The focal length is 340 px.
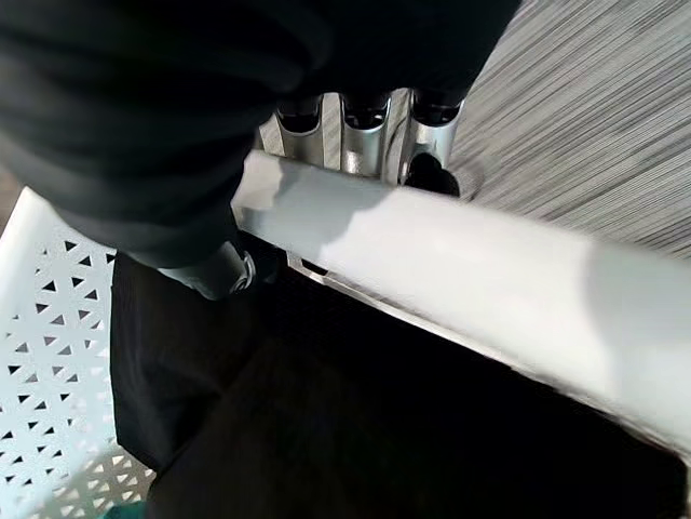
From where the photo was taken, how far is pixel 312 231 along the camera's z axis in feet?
0.321

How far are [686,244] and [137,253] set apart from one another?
0.660 metres

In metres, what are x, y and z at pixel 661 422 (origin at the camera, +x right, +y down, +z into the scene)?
(0.065, 0.029, 0.066)

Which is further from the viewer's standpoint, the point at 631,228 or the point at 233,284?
the point at 631,228

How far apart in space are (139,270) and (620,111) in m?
0.700

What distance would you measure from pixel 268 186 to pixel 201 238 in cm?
4.2

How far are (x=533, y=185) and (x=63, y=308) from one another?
0.670m

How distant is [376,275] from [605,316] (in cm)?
4.9

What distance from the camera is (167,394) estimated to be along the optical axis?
15.6cm

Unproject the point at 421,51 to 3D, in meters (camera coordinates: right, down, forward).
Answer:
(0.018, -0.043, 0.066)

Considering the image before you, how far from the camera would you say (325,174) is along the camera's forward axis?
10.4 cm

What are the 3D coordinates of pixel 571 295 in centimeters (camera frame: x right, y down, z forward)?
(5.0, 0.4, 7.0)

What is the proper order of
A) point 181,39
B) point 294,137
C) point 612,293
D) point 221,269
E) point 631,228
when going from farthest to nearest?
1. point 631,228
2. point 294,137
3. point 221,269
4. point 612,293
5. point 181,39

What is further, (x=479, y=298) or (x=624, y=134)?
(x=624, y=134)

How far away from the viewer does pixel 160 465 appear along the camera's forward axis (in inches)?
6.88

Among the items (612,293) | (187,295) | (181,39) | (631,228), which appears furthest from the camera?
(631,228)

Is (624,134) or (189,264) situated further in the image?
(624,134)

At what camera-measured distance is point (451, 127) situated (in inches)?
4.43

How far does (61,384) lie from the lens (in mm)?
197

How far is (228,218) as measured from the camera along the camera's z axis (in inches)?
3.05

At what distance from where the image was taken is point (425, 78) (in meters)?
0.077

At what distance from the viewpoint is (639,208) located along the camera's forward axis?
499mm

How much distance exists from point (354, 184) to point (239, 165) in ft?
0.138
